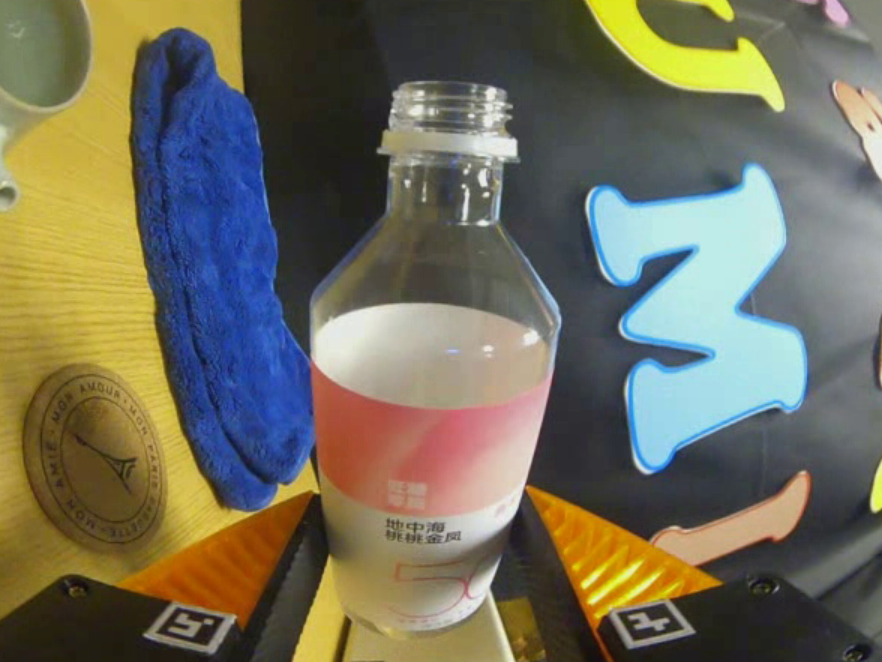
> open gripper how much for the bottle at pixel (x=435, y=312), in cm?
5.0 cm
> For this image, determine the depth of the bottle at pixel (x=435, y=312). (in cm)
8.9 cm
